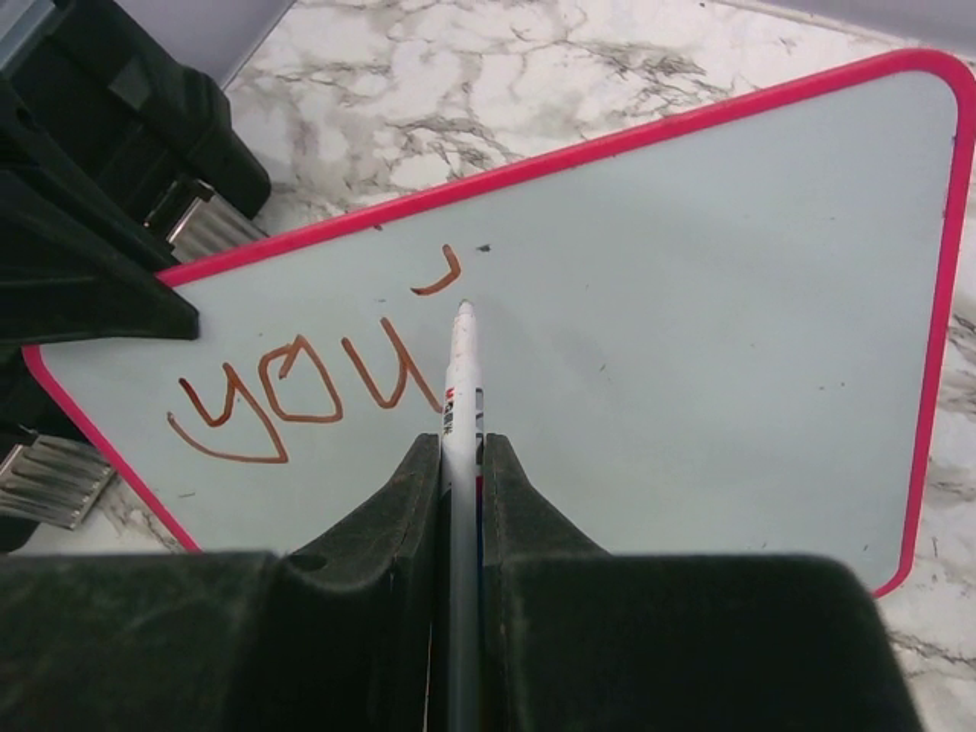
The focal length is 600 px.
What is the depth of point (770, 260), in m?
0.218
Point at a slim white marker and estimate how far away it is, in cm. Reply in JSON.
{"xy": [462, 433], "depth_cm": 13.9}
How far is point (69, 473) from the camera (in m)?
0.457
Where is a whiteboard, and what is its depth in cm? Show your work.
Pixel: (709, 290)
Endpoints: (164, 274), (945, 323)
Apparent size = √((945 - 164)² + (323 - 274)²) = 783 px
Real size ≈ 29.9 cm
Distance = focal length · real size / apparent size = 600 · 29.9 / 783 = 22.9 cm
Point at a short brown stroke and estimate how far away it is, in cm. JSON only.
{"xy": [452, 275], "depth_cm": 21.7}
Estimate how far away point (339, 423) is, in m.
0.250
